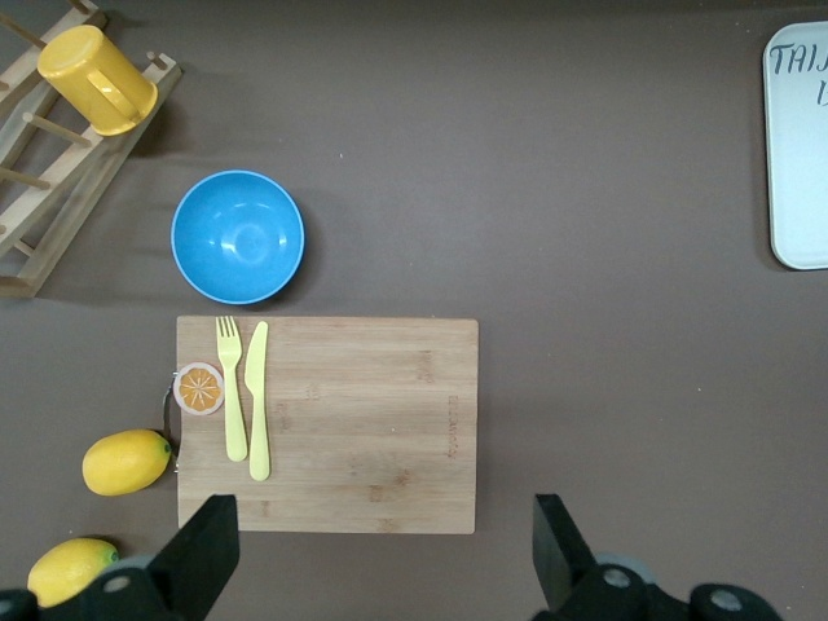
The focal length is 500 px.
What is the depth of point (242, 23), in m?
0.55
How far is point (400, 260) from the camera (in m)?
0.56
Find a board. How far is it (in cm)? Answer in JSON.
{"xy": [326, 423], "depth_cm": 54.9}
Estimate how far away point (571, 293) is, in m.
0.56
